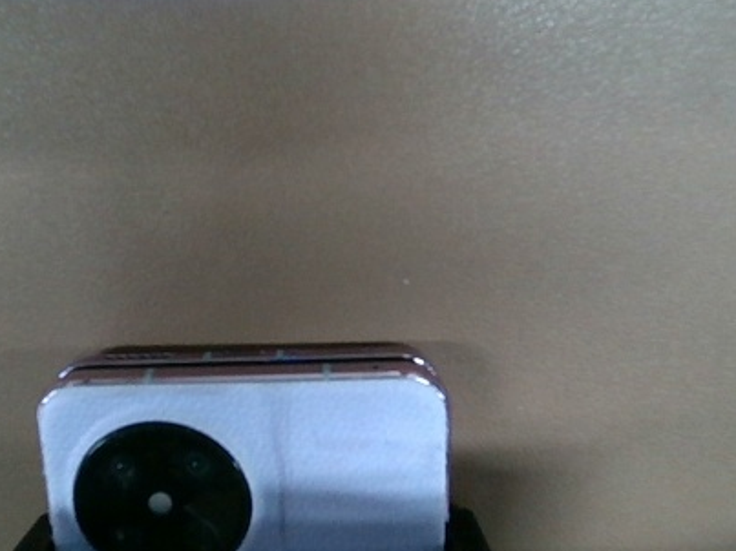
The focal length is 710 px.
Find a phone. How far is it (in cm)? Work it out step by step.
Location: (249, 495)
Endpoints: (53, 526), (444, 526)
Apparent size = 444 − 53 = 391 px
Physical size ≈ 6.9 cm
Depth = focal length × physical size / apparent size = 710 × 6.9 / 391 = 12.5 cm
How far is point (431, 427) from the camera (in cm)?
12.2
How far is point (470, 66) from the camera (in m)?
0.118
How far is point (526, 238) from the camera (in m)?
0.127
